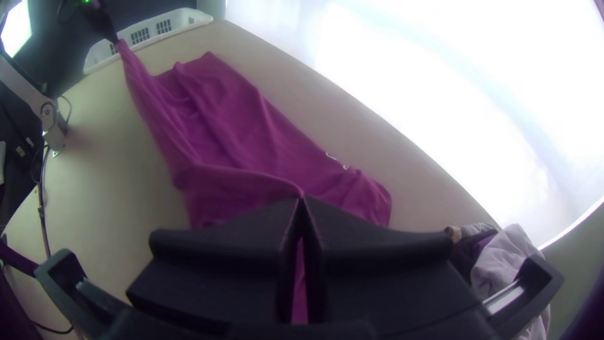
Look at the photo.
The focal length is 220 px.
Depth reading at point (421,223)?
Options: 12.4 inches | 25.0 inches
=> 12.4 inches
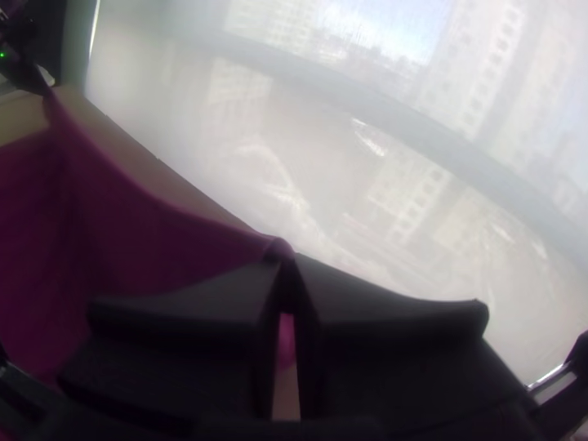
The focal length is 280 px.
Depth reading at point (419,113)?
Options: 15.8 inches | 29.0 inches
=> 15.8 inches
